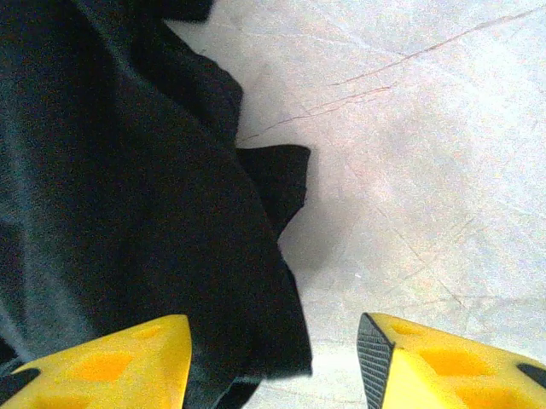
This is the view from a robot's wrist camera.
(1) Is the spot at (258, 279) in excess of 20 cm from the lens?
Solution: no
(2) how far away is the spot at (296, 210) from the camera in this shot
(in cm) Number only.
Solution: 13.0
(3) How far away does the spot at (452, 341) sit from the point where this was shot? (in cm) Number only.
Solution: 7.1
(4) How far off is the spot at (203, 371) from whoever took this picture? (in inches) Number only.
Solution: 4.1
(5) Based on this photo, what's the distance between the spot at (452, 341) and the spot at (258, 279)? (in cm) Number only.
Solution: 5.6
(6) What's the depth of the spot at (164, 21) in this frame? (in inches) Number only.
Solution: 5.5
